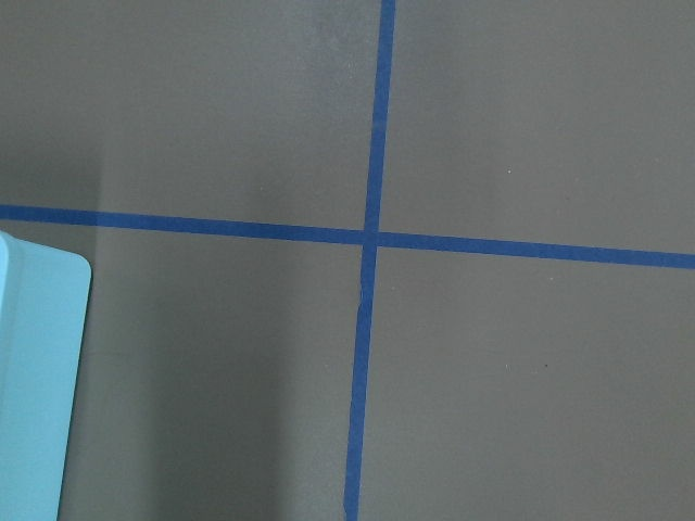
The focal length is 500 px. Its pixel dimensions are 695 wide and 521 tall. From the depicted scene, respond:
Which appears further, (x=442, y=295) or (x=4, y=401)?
(x=442, y=295)

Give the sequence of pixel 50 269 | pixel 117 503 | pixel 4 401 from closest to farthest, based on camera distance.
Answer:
pixel 4 401
pixel 50 269
pixel 117 503

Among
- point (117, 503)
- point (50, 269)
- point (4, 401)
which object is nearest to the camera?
point (4, 401)

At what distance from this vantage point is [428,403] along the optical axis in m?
0.343

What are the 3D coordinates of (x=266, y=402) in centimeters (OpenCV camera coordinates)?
(-5.5, 9.8, 34.1)

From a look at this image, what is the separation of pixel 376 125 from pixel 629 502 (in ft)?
1.025

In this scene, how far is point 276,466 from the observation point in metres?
0.340

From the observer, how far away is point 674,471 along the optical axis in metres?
0.343

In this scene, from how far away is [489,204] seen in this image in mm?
348

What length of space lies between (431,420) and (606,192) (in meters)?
0.199

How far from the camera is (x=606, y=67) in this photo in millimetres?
351

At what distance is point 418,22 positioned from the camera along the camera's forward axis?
35.1 cm

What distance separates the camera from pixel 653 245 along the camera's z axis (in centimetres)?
34.8

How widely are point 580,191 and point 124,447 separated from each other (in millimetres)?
359

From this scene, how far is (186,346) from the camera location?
0.342 metres

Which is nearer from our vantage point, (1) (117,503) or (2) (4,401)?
(2) (4,401)

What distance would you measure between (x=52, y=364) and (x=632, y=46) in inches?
17.31

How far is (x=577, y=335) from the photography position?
34.5 cm

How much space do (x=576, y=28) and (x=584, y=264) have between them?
0.166 m

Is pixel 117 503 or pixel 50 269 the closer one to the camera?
pixel 50 269

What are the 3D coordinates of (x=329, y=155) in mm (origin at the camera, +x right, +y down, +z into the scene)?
(-13, -71, 348)

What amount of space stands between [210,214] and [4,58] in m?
0.181

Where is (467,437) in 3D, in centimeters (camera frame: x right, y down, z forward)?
(8.2, 12.3, 34.2)
